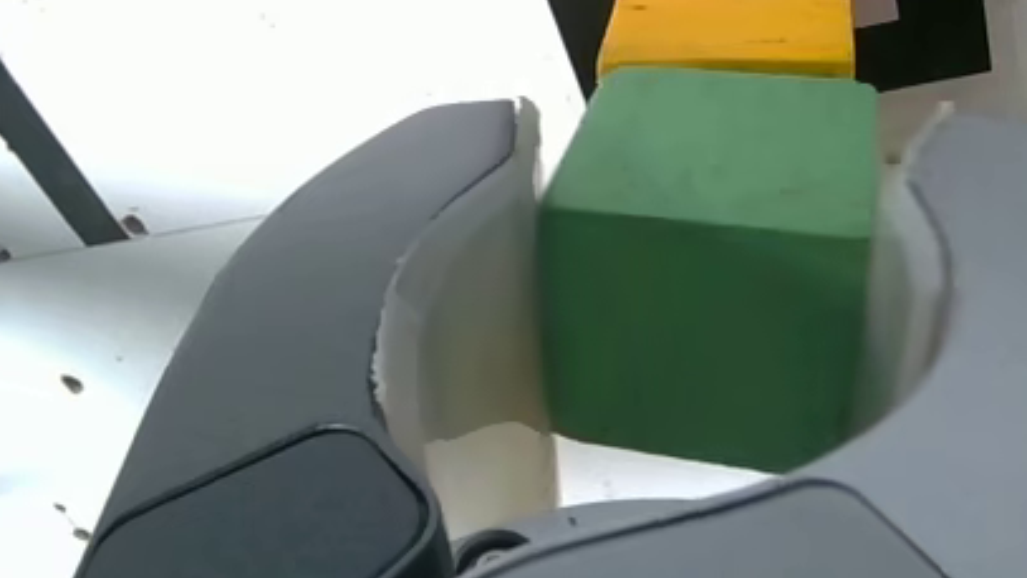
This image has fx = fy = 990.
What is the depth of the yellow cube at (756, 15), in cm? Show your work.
True size ≈ 3.7 cm
Opposite edges: (614, 15), (851, 15)
Size in pixels = 851 - 614 = 237 px
Distance = focal length * true size / size in pixels = 990 * 3.7 / 237 = 15.5 cm
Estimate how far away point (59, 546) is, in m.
0.477
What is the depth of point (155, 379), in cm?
37.6
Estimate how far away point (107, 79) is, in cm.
29.1
